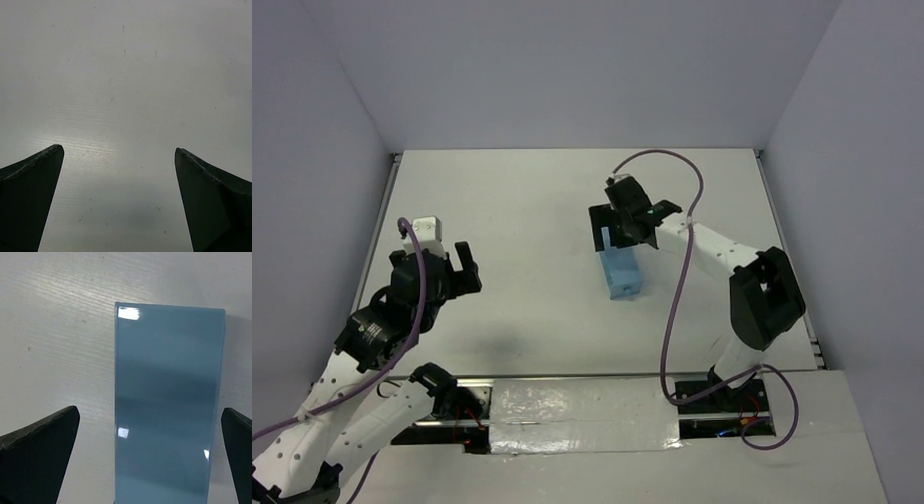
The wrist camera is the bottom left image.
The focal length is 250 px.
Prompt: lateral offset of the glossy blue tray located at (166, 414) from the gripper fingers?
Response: 1.1 cm right

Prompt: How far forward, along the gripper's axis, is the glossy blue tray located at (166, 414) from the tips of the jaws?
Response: ~1.3 cm

